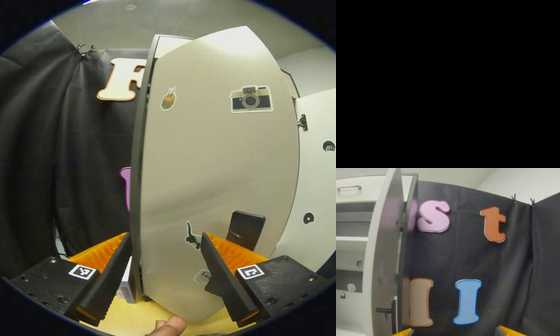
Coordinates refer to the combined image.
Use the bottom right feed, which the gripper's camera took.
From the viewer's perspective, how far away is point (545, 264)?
0.873m

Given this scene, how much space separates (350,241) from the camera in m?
0.496

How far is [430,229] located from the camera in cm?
88.1

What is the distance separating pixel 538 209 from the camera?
101.5cm

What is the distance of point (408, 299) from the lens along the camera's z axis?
28.01 inches

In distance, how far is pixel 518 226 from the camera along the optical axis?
1027 mm

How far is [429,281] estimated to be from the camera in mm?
837

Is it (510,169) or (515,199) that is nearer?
(515,199)

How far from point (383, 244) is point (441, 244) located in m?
0.606

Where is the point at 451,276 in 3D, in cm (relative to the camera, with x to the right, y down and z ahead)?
(2.1, 15.6, 87.1)

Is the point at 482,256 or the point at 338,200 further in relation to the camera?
the point at 482,256

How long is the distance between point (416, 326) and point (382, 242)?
0.701 m

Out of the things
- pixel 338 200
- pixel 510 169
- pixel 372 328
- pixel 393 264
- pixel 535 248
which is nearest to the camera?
pixel 372 328

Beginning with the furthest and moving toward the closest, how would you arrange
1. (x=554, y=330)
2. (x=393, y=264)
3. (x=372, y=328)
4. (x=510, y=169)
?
1. (x=510, y=169)
2. (x=554, y=330)
3. (x=393, y=264)
4. (x=372, y=328)

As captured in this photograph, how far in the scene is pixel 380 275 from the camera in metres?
0.282

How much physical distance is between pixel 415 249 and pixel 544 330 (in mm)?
969

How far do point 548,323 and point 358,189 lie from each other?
4.125 feet

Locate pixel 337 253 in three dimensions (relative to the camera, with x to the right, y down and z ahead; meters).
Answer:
(-0.593, -0.004, 0.683)

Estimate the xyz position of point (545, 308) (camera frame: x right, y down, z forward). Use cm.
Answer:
(61.1, 38.2, 77.3)

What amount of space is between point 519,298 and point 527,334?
299mm

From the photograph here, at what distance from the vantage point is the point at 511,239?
3.254 ft

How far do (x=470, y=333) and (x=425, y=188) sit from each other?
1084 millimetres
